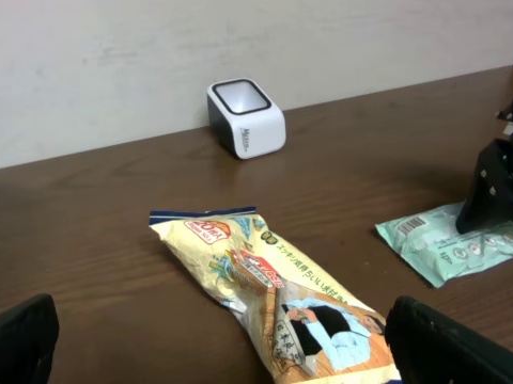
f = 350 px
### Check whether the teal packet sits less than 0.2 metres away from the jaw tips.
No.

